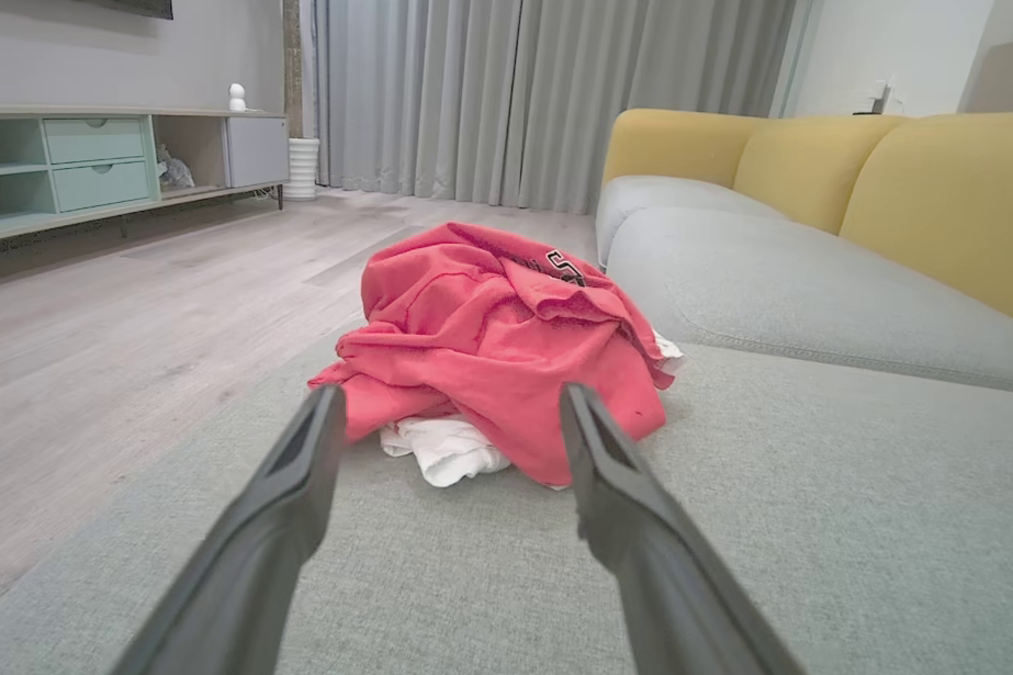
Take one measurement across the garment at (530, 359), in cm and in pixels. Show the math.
True size: about 17.4 cm
Edges: (369, 322), (656, 388)
Size in pixels = sqrt((656 - 369)^2 + (388 - 322)^2) = 294 px
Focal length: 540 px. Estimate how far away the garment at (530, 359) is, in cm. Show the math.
Distance from the camera = focal length * true size / size in pixels = 540 * 17.4 / 294 = 32.0 cm
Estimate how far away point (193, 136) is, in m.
2.425
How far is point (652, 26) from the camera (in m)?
3.166
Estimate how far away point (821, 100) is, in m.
2.464
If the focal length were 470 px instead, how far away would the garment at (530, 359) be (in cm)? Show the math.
Distance from the camera = focal length * true size / size in pixels = 470 * 17.4 / 294 = 27.8 cm
